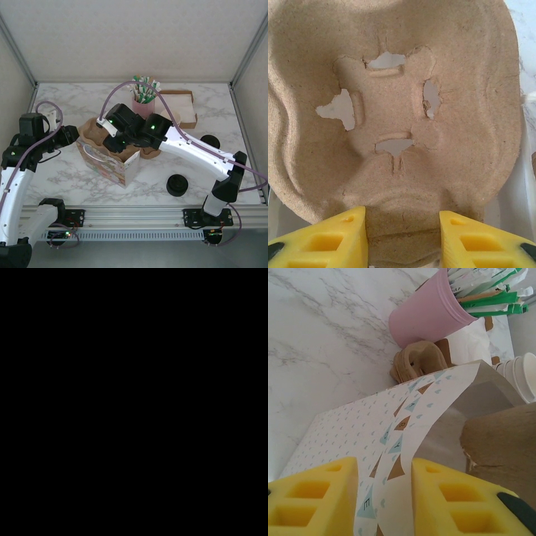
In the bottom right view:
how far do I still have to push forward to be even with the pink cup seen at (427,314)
around 342mm
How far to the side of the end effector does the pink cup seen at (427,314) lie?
73mm right
